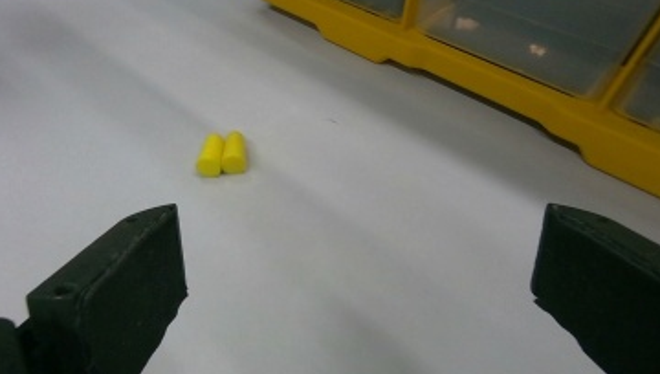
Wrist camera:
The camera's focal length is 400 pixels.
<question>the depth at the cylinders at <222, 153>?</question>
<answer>Roughly 20.2 centimeters</answer>
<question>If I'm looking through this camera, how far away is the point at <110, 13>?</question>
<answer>Roughly 31.2 centimeters</answer>
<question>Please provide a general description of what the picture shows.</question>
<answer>Two small yellow cylindrical objects lie side by side on a pale surface, with part of a yellow-framed container with clear panels behind them and dark gripper jaws in the foreground.</answer>
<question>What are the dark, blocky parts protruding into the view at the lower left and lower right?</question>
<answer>The jaws of a gripper</answer>
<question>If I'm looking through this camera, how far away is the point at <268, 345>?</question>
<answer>Roughly 14.5 centimeters</answer>
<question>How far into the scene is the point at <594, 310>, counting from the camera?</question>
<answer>Roughly 7.8 centimeters</answer>
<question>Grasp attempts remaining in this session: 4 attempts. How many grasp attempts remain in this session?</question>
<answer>There are 4 grasp attempts remaining in this session.</answer>
